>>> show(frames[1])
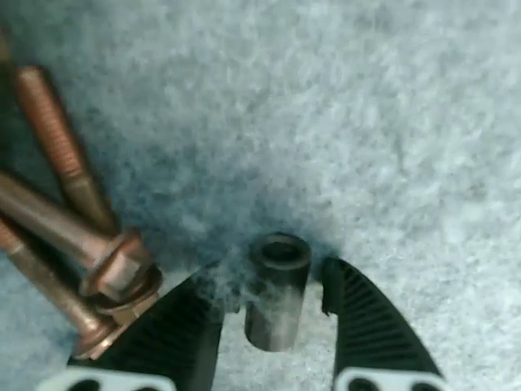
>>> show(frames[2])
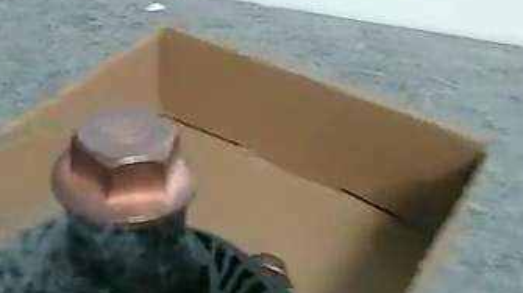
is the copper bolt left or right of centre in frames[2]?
left
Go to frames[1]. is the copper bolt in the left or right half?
left
